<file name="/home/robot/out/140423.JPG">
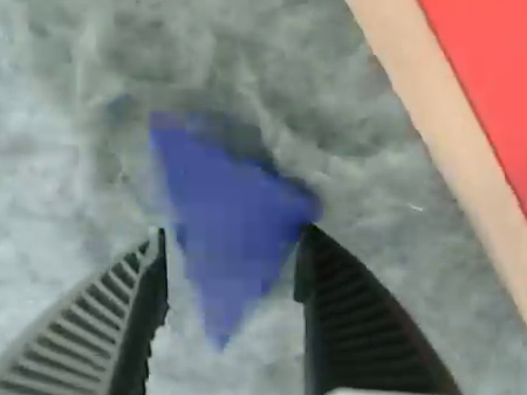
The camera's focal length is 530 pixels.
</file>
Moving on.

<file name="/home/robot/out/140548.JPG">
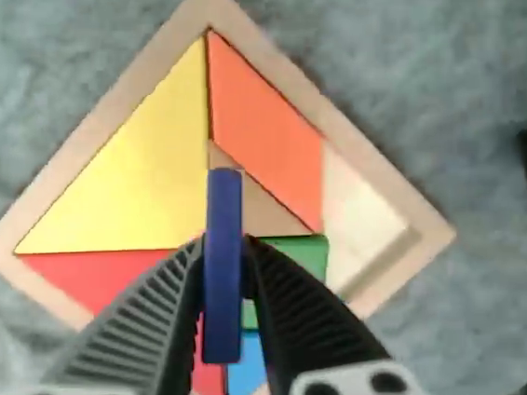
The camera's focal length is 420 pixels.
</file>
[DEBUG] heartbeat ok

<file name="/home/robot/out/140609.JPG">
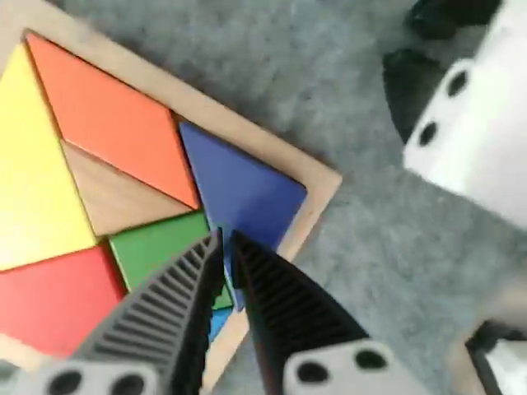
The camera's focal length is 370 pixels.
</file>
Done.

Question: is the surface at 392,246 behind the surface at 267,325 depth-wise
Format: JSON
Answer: {"answer": true}

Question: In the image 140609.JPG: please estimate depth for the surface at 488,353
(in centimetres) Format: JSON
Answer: {"answer_cm": 14.2}

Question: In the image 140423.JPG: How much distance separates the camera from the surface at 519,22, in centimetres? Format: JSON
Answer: {"answer_cm": 10.1}

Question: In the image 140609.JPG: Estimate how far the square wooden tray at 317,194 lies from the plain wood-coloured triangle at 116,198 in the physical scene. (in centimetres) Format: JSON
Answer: {"answer_cm": 6.7}

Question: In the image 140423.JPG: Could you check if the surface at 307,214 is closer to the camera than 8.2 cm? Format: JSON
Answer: {"answer": false}

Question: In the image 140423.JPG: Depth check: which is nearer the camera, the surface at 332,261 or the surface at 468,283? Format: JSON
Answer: {"answer": "surface at 332,261"}

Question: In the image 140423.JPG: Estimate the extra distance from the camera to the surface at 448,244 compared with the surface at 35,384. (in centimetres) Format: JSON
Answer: {"answer_cm": 4.8}

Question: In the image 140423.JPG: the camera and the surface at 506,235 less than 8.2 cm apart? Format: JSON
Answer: {"answer": false}

